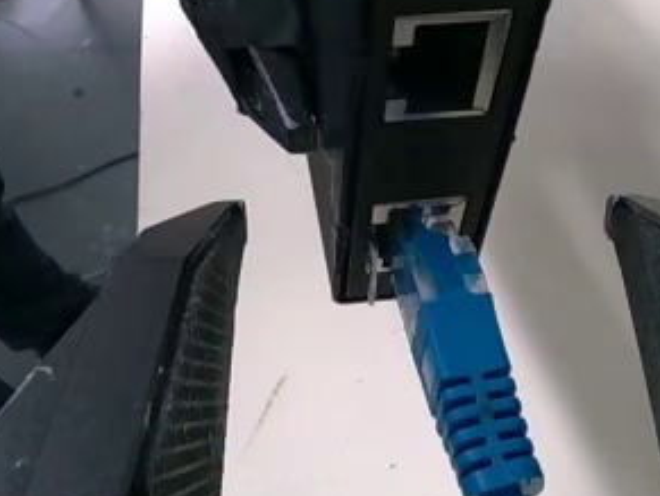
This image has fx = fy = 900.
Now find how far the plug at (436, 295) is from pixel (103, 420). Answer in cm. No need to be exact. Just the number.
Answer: 5
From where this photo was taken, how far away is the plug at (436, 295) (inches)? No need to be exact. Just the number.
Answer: 4
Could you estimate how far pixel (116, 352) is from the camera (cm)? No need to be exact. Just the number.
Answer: 7
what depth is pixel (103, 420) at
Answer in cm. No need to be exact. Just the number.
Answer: 6
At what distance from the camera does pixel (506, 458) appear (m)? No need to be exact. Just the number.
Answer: 0.09
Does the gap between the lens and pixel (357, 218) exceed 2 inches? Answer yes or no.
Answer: Yes
